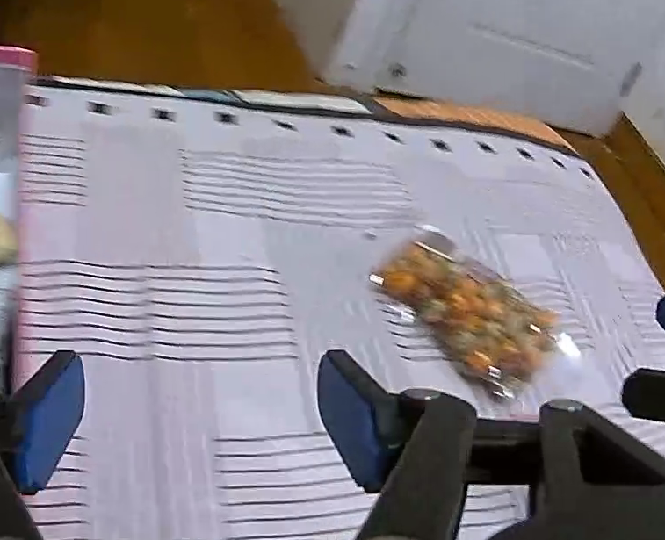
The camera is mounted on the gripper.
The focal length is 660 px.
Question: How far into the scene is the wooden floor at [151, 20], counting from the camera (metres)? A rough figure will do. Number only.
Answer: 1.4

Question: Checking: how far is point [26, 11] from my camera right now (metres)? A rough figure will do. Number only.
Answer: 1.3

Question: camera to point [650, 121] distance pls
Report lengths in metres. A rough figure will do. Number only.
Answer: 1.8

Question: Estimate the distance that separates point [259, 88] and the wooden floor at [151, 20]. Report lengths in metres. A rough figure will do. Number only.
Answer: 0.3

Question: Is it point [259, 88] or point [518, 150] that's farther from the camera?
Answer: point [259, 88]

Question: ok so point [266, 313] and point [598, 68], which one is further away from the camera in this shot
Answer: point [598, 68]

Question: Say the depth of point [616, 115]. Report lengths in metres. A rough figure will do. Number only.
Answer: 1.9

